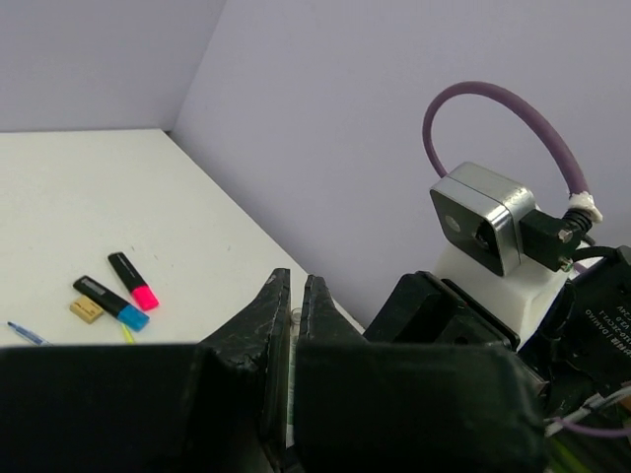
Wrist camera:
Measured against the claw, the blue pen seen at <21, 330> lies left.
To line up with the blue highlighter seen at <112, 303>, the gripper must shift left.
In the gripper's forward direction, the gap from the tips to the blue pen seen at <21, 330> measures 11.1 cm.
